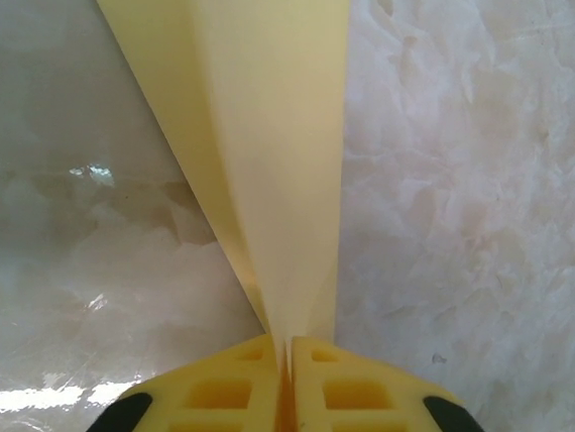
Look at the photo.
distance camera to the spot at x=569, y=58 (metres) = 0.249
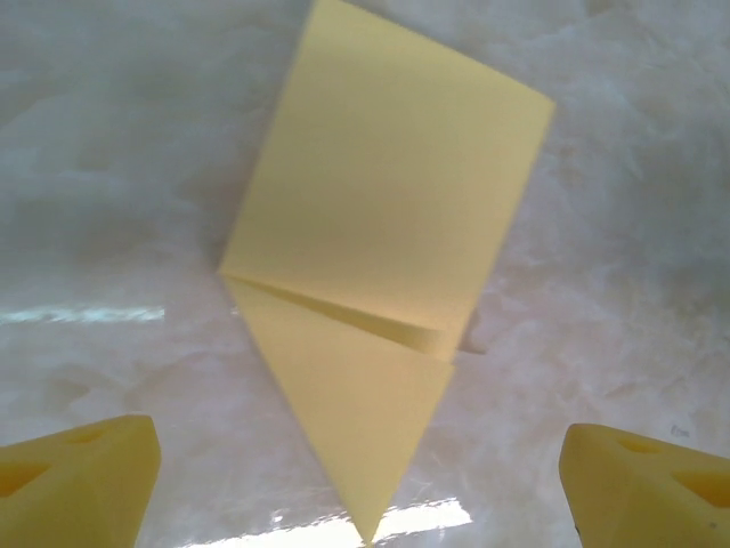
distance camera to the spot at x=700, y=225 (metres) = 0.258
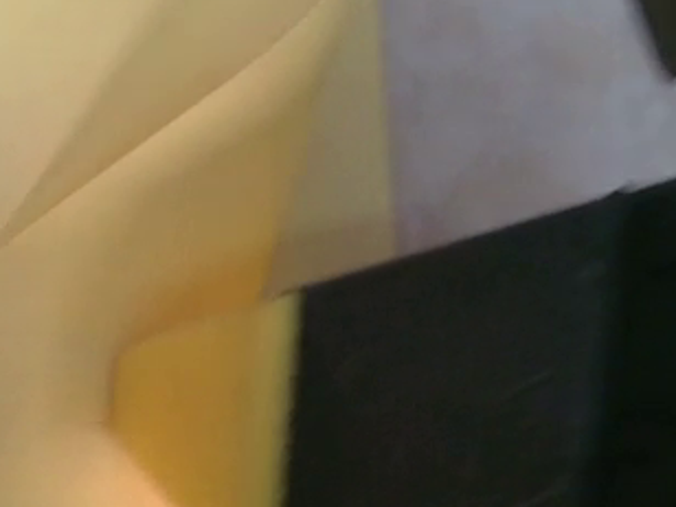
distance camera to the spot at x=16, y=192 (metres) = 0.117
